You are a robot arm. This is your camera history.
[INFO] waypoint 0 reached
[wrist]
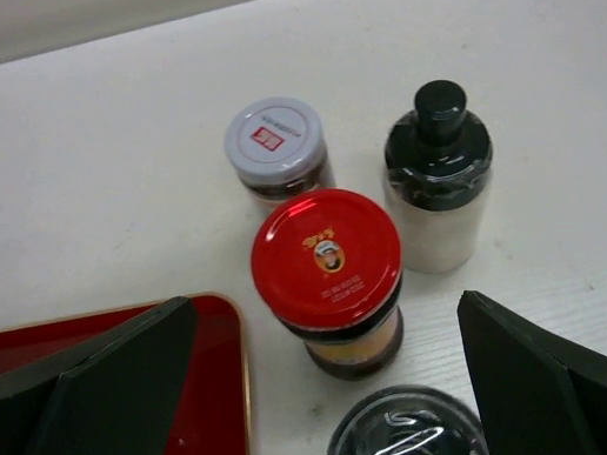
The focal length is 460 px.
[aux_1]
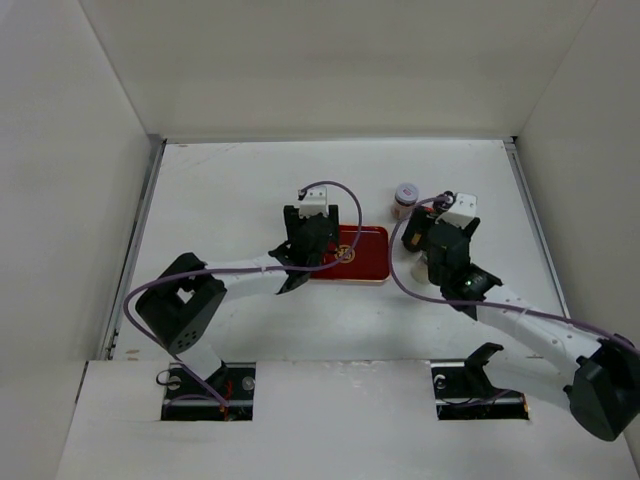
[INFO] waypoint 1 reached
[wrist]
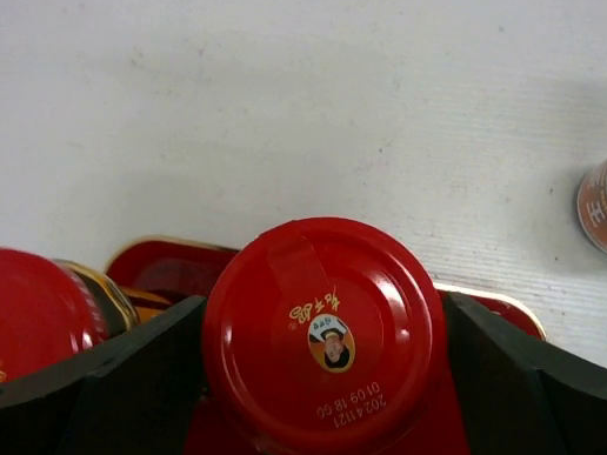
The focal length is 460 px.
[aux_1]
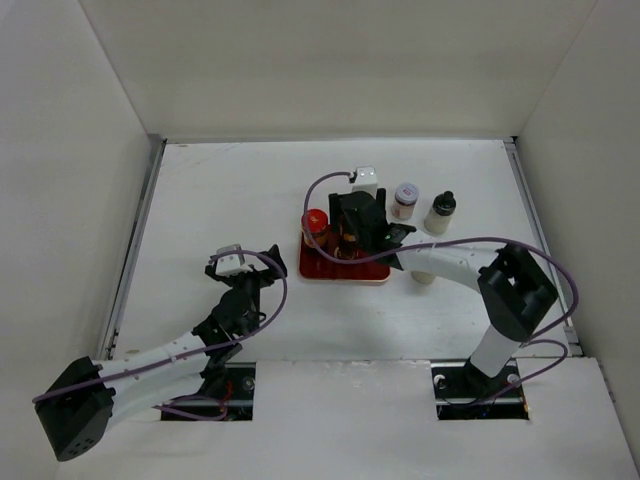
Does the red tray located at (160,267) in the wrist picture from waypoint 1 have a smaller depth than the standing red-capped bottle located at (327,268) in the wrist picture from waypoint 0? no
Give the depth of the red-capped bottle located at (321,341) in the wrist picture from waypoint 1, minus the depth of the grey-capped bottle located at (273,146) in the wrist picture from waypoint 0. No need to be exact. -162 millimetres
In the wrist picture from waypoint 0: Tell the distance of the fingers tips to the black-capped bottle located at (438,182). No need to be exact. approximately 115 millimetres
